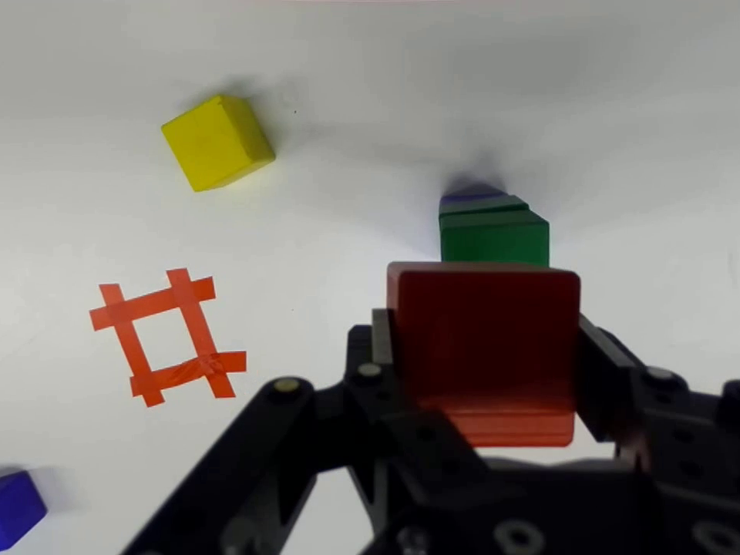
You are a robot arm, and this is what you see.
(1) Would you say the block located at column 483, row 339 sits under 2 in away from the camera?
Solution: No.
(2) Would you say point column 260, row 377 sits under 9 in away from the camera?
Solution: No.
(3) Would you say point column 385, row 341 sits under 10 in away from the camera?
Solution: Yes.
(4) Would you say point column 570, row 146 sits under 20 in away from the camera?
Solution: Yes.
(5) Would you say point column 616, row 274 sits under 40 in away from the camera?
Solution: Yes.
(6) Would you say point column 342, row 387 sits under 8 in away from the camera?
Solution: Yes.
